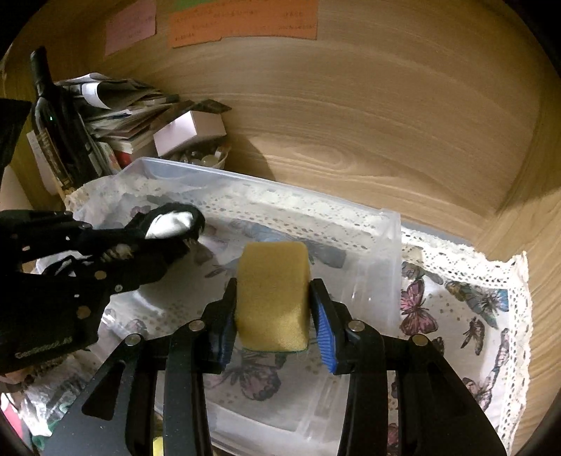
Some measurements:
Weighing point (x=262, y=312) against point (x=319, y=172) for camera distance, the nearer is point (x=262, y=312).
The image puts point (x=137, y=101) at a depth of 222 mm.
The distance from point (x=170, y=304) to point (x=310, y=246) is 142 mm.
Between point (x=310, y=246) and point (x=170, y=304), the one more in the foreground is point (x=170, y=304).
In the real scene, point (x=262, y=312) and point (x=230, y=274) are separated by 98 mm, point to point.
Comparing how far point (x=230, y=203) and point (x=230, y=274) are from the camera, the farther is point (x=230, y=203).
